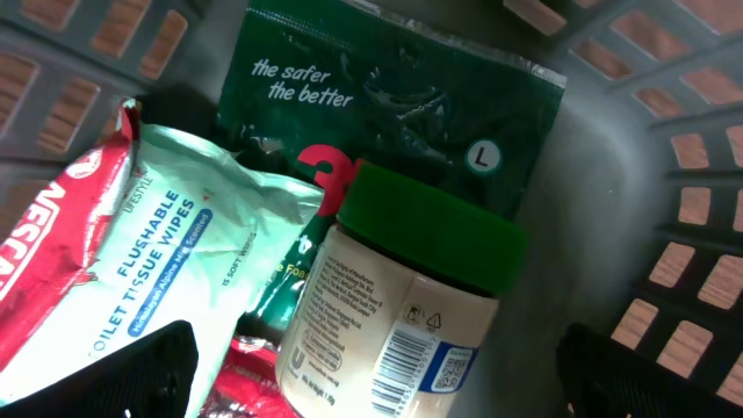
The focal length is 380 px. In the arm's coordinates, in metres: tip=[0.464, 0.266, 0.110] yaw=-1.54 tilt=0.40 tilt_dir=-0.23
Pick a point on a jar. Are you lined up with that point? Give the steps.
Jar: at (399, 303)
Spot straight below the gripper: (366, 323)
Offset right in the picture ~ 0.009 m
Offset up in the picture ~ 0.006 m
Picture right, in the arm's axes = (cos(yaw), sin(yaw)) = (cos(-1.54), sin(-1.54)) = (0.031, -1.000)
Picture up, in the arm's axes = (-sin(yaw), cos(yaw)) = (1.000, 0.031)
Move = offset right * picture right + offset up * picture up = 0.009 * (0.031, -1.000) + 0.006 * (1.000, 0.031) = (0.006, -0.009) m
New position = tip + move = (0.464, 0.266) + (0.006, -0.009) = (0.470, 0.257) m
Distance to move = sqrt(0.006**2 + (-0.009)**2) = 0.011 m
Lined up (within 0.02 m)? 0.011 < 0.02, so yes
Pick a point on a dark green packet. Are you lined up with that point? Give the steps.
Dark green packet: at (395, 105)
Spot straight below the gripper: (366, 323)
Offset right in the picture ~ 0.017 m
Offset up in the picture ~ 0.074 m
Picture right, in the arm's axes = (cos(yaw), sin(yaw)) = (cos(-1.54), sin(-1.54)) = (0.031, -1.000)
Picture up, in the arm's axes = (-sin(yaw), cos(yaw)) = (1.000, 0.031)
Move = offset right * picture right + offset up * picture up = 0.017 * (0.031, -1.000) + 0.074 * (1.000, 0.031) = (0.075, -0.015) m
New position = tip + move = (0.464, 0.266) + (0.075, -0.015) = (0.539, 0.251) m
Distance to move = sqrt(0.075**2 + (-0.015)**2) = 0.076 m
Lined up (within 0.02 m)? 0.076 >= 0.02, so no
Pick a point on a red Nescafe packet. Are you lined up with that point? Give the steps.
Red Nescafe packet: at (35, 314)
Spot straight below the gripper: (366, 323)
Offset right in the picture ~ -0.102 m
Offset up in the picture ~ -0.002 m
Picture right, in the arm's axes = (cos(yaw), sin(yaw)) = (cos(-1.54), sin(-1.54)) = (0.031, -1.000)
Picture up, in the arm's axes = (-sin(yaw), cos(yaw)) = (1.000, 0.031)
Move = offset right * picture right + offset up * picture up = -0.102 * (0.031, -1.000) + (-0.002) * (1.000, 0.031) = (-0.005, 0.102) m
New position = tip + move = (0.464, 0.266) + (-0.005, 0.102) = (0.459, 0.368) m
Distance to move = sqrt((-0.005)**2 + 0.102**2) = 0.102 m
Lined up (within 0.02 m)? 0.102 >= 0.02, so no
